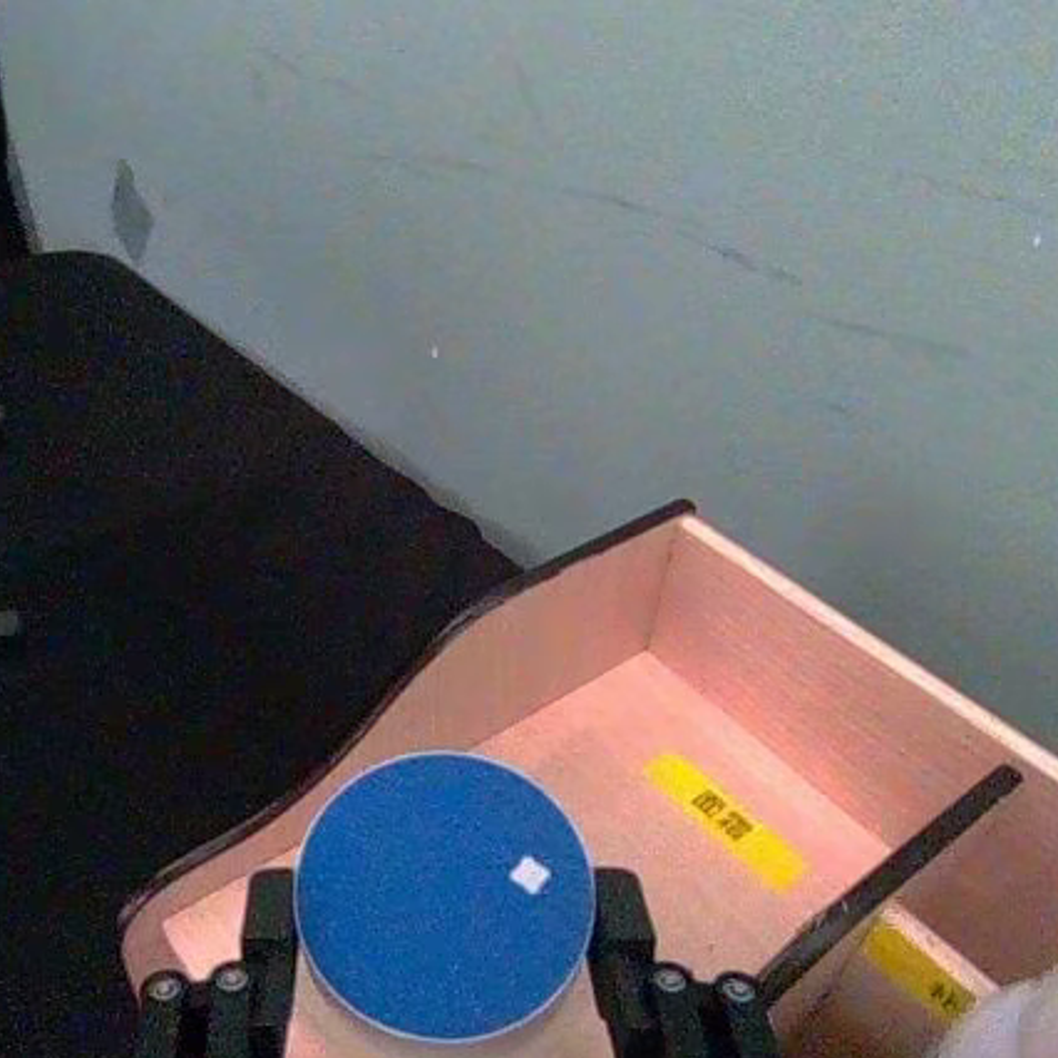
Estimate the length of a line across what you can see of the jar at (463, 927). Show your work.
Physical size ≈ 4.5 cm
Opposite edges: (299, 927), (592, 927)
Size in the image = 592 − 299 = 293 px
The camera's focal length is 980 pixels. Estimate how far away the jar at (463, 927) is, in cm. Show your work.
Depth = focal length × physical size / size in the image = 980 × 4.5 / 293 = 15.1 cm
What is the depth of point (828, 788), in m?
0.273
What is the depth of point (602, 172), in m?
0.350
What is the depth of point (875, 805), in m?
0.261
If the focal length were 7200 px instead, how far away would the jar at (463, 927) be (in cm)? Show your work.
Depth = focal length × physical size / size in the image = 7200 × 4.5 / 293 = 110.6 cm
